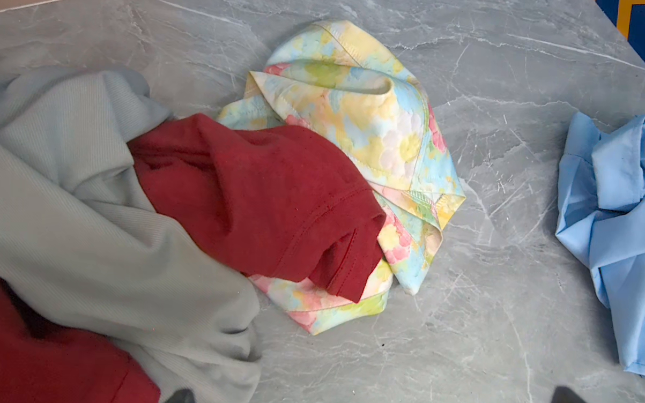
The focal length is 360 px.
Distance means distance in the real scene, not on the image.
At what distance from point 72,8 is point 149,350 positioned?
0.33 m

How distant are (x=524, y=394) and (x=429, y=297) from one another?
11.5cm

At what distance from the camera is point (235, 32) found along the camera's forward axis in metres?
0.40

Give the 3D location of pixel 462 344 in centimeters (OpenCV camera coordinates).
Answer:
(12.6, 11.9, 30.5)

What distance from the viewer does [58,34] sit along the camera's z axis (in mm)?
377

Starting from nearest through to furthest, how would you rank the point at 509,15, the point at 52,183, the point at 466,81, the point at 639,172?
the point at 52,183
the point at 639,172
the point at 466,81
the point at 509,15

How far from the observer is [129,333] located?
21.2 centimetres

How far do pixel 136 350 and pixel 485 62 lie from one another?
439 millimetres

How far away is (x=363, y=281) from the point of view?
26.3 cm

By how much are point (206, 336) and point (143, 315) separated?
0.03 metres

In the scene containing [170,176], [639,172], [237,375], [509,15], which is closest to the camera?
[170,176]

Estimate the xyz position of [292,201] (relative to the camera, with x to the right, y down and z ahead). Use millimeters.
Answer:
(-17, 0, 228)

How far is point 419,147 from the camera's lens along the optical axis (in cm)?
28.3

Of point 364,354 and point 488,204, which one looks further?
point 488,204

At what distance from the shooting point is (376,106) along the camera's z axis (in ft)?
0.82

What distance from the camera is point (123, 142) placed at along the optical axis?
8.51 inches

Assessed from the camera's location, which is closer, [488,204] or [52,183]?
[52,183]

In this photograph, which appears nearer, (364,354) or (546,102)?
(364,354)

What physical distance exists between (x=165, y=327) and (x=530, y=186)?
1.182ft

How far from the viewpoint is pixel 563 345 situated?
31.2 cm

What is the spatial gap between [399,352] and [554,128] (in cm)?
31.4

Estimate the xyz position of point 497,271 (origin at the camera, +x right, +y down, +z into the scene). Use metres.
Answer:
(0.173, 0.065, 0.332)

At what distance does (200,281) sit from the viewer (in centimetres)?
21.9
